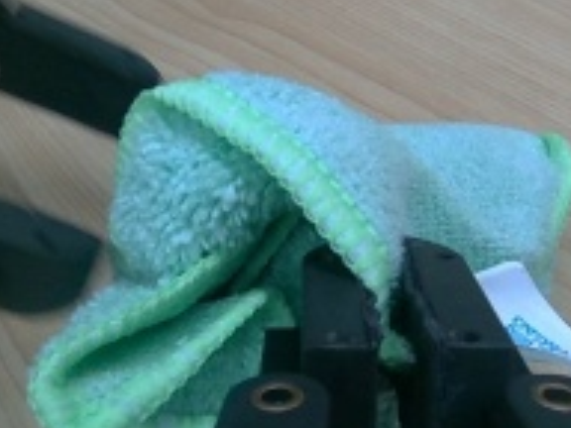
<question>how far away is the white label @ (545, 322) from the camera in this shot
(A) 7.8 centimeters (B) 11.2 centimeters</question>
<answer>(B) 11.2 centimeters</answer>
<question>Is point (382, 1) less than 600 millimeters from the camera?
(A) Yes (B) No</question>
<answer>(A) Yes</answer>
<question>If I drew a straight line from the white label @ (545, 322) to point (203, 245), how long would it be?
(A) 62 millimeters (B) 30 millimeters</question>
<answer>(A) 62 millimeters</answer>
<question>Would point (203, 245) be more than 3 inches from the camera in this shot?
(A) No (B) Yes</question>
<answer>(B) Yes</answer>
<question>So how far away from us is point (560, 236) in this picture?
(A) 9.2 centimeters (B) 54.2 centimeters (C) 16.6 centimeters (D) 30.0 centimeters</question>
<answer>(C) 16.6 centimeters</answer>
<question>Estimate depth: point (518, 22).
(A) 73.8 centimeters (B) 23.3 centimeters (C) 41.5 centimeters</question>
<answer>(B) 23.3 centimeters</answer>
